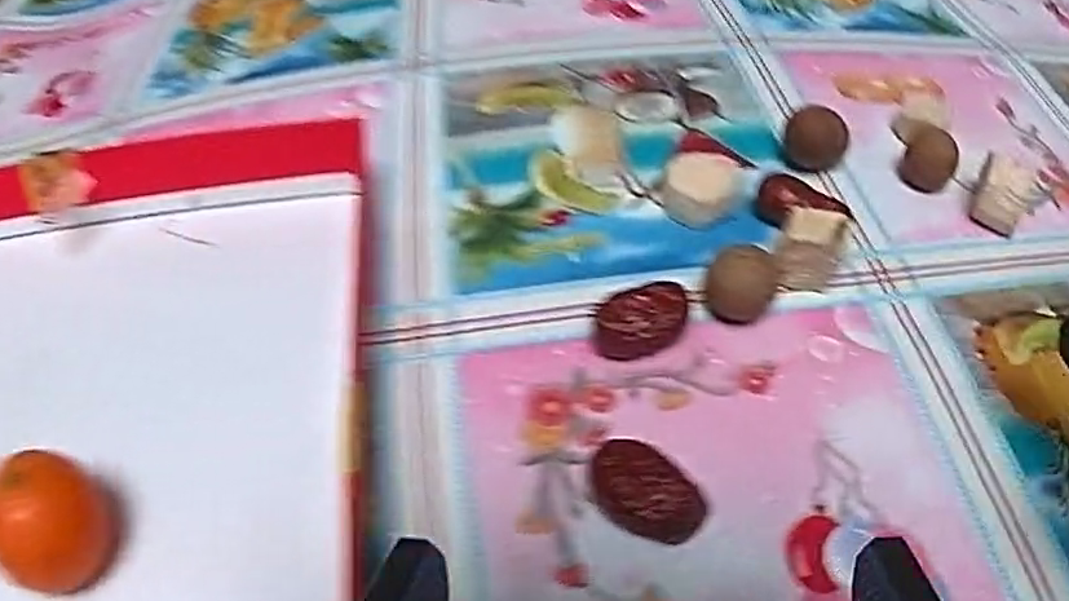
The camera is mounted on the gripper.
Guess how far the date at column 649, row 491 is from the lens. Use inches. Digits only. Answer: 6.8
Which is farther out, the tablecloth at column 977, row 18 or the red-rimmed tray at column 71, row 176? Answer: tablecloth
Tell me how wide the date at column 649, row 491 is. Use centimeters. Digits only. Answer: 1.9
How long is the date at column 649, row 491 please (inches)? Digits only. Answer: 1.1
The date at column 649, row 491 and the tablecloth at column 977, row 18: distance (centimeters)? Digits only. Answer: 34.8
